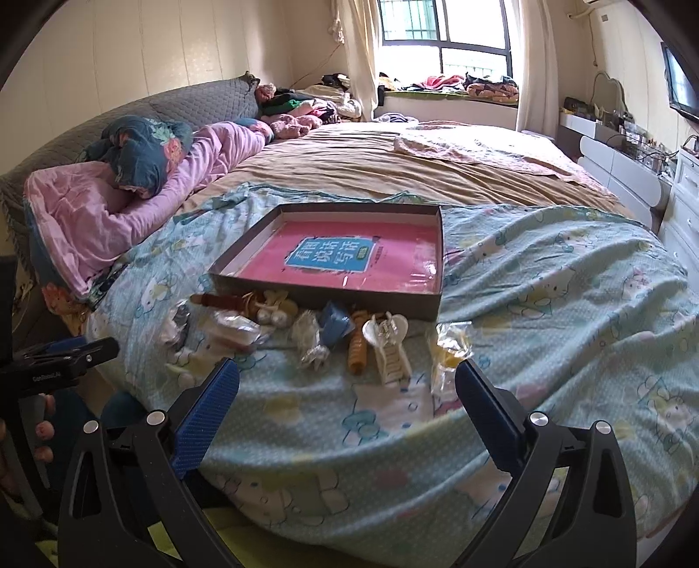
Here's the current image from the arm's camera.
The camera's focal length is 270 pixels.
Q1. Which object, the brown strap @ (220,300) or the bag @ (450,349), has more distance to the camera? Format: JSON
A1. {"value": "brown strap"}

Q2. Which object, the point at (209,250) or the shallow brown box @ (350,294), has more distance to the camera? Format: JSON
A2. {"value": "point at (209,250)"}

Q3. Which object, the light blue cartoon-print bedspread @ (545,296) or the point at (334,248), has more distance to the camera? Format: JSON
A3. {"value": "point at (334,248)"}

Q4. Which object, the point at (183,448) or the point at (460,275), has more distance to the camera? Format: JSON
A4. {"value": "point at (460,275)"}

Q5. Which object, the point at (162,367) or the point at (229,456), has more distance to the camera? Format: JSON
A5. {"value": "point at (162,367)"}

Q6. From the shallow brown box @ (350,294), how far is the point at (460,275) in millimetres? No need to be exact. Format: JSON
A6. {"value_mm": 157}

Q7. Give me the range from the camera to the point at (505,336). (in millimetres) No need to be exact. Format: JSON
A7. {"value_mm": 245}

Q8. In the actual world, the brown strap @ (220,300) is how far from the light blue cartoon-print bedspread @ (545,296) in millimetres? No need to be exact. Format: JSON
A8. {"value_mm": 411}

